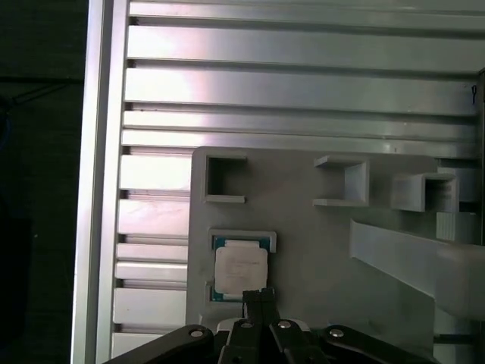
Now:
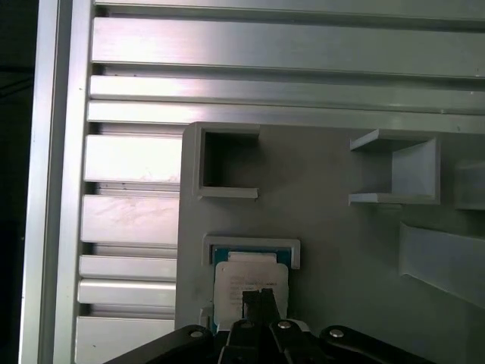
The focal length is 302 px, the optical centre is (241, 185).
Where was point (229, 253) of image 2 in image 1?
[226, 241]
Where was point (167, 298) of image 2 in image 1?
[180, 274]
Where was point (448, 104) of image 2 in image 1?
[388, 131]
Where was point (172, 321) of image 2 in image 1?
[184, 292]
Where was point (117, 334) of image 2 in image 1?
[144, 301]
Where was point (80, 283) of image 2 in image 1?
[117, 264]
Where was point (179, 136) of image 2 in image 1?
[189, 156]
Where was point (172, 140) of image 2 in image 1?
[183, 159]
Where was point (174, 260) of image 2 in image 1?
[186, 247]
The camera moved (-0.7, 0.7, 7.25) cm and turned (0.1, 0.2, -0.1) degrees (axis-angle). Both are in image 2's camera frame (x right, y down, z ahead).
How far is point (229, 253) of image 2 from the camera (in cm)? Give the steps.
Same point in image 1: (226, 241)
Lens distortion: small
With the camera's turn undone = (226, 241) rotated by (-0.1, -0.2, 0.1) degrees = (225, 242)
Disparity in y = 242 - 253 = -11 px
Pixels from centre = 242 - 185 = 57 px
Depth = (focal length × move down - pixels from centre × move ahead) / disparity = (302 × 0.7 - 57 × 7.25) / (-11) = (211.4 - 413.25) / (-11) = -201.85 / (-11) = 18.3 cm
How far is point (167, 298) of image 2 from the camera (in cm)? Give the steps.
Same point in image 1: (180, 274)
Lens distortion: small
With the camera's turn undone = (180, 274) rotated by (-0.1, -0.2, 0.1) degrees = (179, 275)
Disparity in y = 275 - 298 = -23 px
Pixels from centre = 275 - 185 = 90 px
Depth = (focal length × move down - pixels from centre × move ahead) / disparity = (302 × 0.7 - 90 × 7.25) / (-23) = (211.4 - 652.5) / (-23) = -441.1 / (-23) = 19.2 cm
